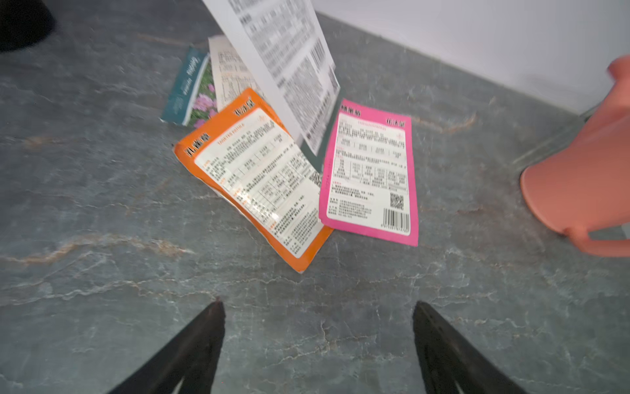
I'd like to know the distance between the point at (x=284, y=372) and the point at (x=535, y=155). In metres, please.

Estimated: 0.43m.

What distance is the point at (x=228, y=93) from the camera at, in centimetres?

Maybe 27cm.

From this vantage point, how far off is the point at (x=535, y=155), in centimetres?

I'd estimate 33cm.

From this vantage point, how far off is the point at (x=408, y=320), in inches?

It's 8in away.

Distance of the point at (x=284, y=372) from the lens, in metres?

It's 0.17m away.

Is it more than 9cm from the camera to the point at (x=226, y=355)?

yes

